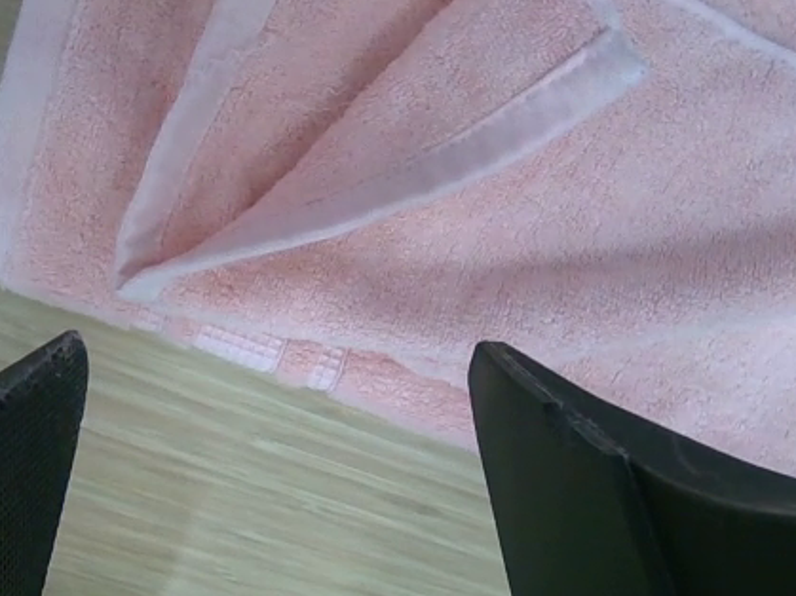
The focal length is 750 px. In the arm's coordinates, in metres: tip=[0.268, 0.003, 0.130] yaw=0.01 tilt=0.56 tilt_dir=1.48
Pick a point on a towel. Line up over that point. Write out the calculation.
Towel: pixel (361, 107)
Spot straight below the gripper: (267, 208)
Offset right in the picture ≈ 0.031 m
Offset up in the picture ≈ 0.034 m
Picture right, in the arm's axes = (cos(yaw), sin(yaw)) = (cos(0.01), sin(0.01)) = (1.000, 0.010)
Picture up, in the arm's axes = (-sin(yaw), cos(yaw)) = (-0.010, 1.000)
Move = offset right × picture right + offset up × picture up = 0.031 × (1.000, 0.010) + 0.034 × (-0.010, 1.000) = (0.031, 0.034) m
New position = tip + move = (0.268, 0.003) + (0.031, 0.034) = (0.299, 0.037) m
Distance to move = √(0.031² + 0.034²) = 0.046 m
Already lined up (within 0.02 m)? 0.046 ≥ 0.02, so no
